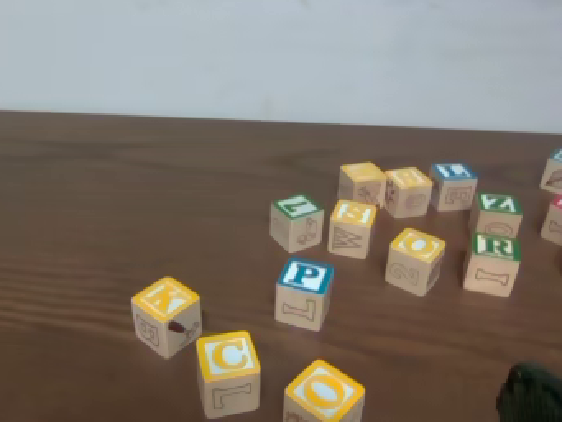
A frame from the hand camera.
Tell me the gap between the fingertips and the pale block located at (229, 363). [inches]
Answer:
7.3
